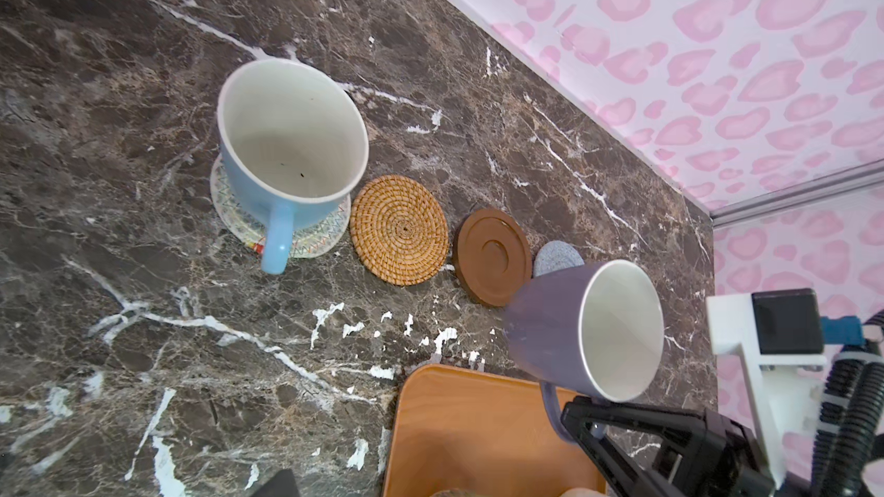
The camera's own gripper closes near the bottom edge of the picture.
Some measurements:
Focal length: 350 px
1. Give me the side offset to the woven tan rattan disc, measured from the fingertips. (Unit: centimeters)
left: 6.2
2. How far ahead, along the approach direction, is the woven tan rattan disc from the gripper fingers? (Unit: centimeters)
28.7
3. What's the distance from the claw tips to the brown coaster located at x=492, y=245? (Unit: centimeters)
33.7
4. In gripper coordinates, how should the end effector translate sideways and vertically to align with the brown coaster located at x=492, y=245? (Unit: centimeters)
right: 3.9 and down: 5.4
